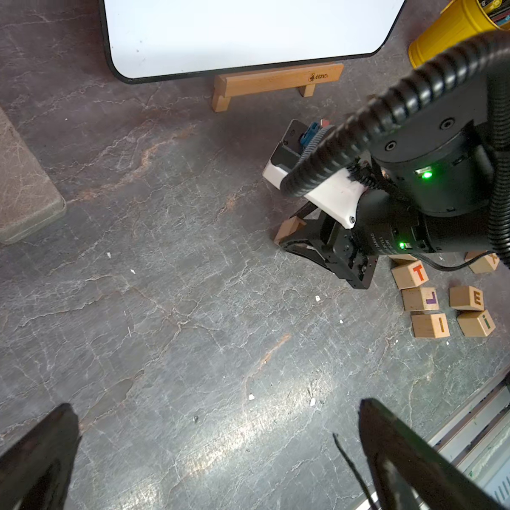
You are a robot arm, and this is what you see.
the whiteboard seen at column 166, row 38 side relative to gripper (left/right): Left
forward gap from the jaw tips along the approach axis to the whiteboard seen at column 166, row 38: 10.8 in
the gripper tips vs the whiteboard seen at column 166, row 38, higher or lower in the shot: Lower
